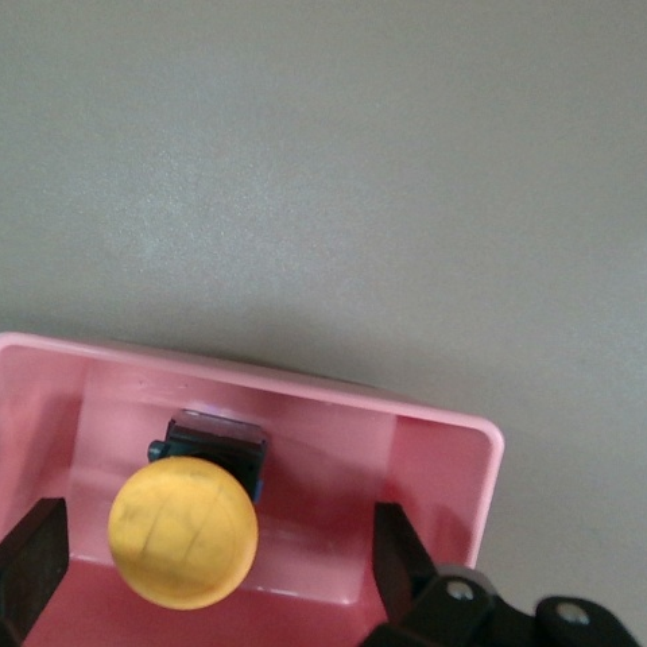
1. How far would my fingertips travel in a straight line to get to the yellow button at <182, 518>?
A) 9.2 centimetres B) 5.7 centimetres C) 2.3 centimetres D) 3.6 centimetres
D
